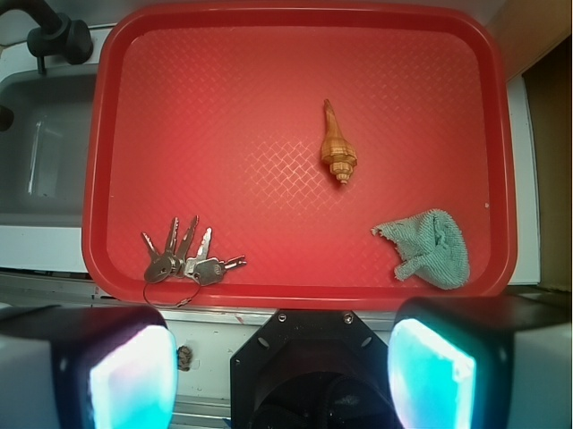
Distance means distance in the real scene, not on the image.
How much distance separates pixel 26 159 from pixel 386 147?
1.280 feet

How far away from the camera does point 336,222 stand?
0.28m

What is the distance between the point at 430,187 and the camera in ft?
0.93

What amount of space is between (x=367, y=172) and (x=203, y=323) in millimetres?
227

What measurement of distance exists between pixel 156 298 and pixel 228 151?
0.518 feet

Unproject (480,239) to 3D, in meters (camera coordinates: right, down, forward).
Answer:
(0.203, 0.020, 0.277)

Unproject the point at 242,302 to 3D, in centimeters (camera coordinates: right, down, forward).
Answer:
(-2.7, 7.6, 26.7)

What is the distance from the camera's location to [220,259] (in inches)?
11.21

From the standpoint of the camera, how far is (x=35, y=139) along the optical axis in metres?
0.31

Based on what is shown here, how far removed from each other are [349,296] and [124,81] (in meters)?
0.32

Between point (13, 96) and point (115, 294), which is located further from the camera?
point (13, 96)

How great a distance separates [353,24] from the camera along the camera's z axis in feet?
0.98

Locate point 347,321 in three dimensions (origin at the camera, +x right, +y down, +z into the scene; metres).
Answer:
(0.067, 0.091, 0.260)

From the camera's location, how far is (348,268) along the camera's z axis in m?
0.28

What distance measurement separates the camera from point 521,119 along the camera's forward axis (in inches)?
11.42

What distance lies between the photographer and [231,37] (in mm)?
306

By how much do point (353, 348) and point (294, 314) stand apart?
60 millimetres

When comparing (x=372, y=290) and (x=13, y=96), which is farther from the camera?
(x=13, y=96)

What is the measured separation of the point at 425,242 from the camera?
269 millimetres

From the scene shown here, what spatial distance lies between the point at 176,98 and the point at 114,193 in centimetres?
11.7
